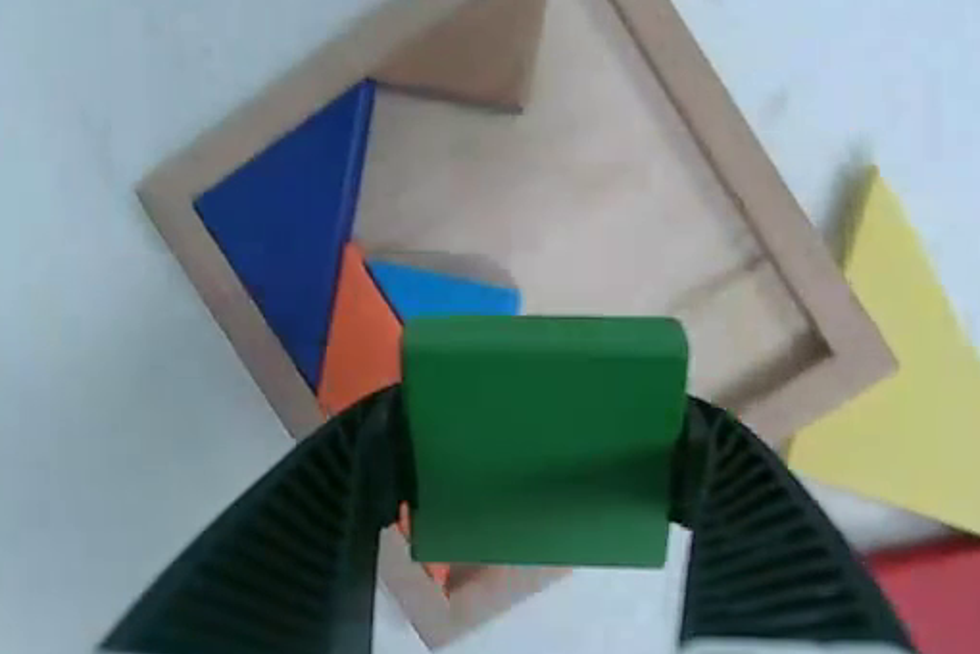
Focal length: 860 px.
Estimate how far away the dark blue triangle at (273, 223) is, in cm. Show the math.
Actual size ≈ 3.5 cm
Edges: (195, 208), (350, 239)
Apparent size = √((350 - 195)² + (239 - 208)²) = 158 px
Depth = focal length · actual size / apparent size = 860 · 3.5 / 158 = 19.1 cm
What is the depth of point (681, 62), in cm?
18.5
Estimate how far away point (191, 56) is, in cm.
19.1
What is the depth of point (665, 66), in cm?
18.6
